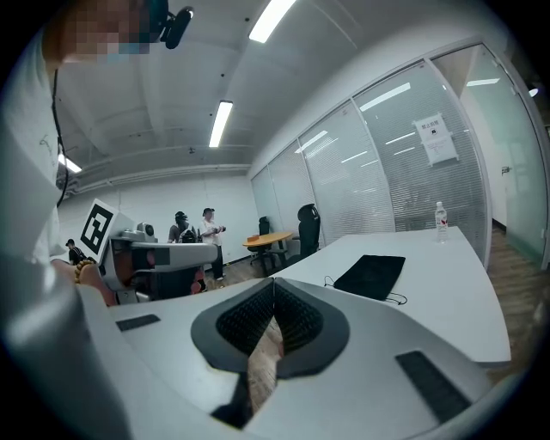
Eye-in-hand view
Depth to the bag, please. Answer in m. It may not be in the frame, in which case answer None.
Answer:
0.46
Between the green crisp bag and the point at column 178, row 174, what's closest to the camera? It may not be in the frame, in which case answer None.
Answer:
None
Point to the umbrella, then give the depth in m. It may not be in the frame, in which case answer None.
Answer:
None
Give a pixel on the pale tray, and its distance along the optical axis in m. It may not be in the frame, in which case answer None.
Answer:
None
